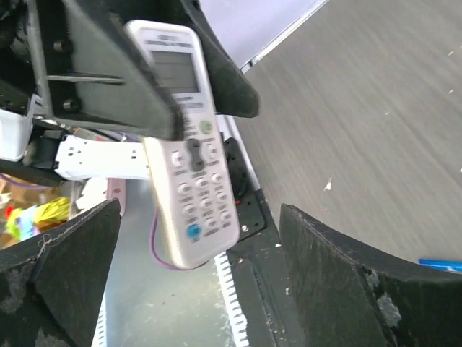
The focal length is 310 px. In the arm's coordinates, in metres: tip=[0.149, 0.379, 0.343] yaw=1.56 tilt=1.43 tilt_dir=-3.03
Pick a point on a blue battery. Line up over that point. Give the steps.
Blue battery: at (450, 264)
Spot straight below the gripper: (381, 290)
Offset right in the picture ≈ 0.076 m
Offset up in the picture ≈ 0.018 m
Picture right, in the arm's axes = (cos(yaw), sin(yaw)) = (cos(1.56), sin(1.56)) = (0.011, 1.000)
Picture up, in the arm's axes = (-sin(yaw), cos(yaw)) = (-1.000, 0.011)
Move = offset right × picture right + offset up × picture up = 0.076 × (0.011, 1.000) + 0.018 × (-1.000, 0.011) = (-0.017, 0.076) m
Goal = tip + move = (0.149, 0.379) + (-0.017, 0.076) = (0.132, 0.455) m
Length of the move = √((-0.017)² + 0.076²) = 0.078 m
Lined up before moving (within 0.02 m)? 0.078 ≥ 0.02, so no
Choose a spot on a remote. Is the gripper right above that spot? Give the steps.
Remote: at (186, 163)
Spot straight below the gripper: (381, 290)
Offset right in the picture ≈ -0.004 m
Offset up in the picture ≈ 0.025 m
Picture right, in the arm's axes = (cos(yaw), sin(yaw)) = (cos(1.56), sin(1.56)) = (0.011, 1.000)
Picture up, in the arm's axes = (-sin(yaw), cos(yaw)) = (-1.000, 0.011)
Move = offset right × picture right + offset up × picture up = -0.004 × (0.011, 1.000) + 0.025 × (-1.000, 0.011) = (-0.025, -0.004) m
Goal = tip + move = (0.149, 0.379) + (-0.025, -0.004) = (0.124, 0.375) m
Length of the move = √((-0.025)² + (-0.004)²) = 0.025 m
Lined up (within 0.02 m)? 0.025 ≥ 0.02, so no
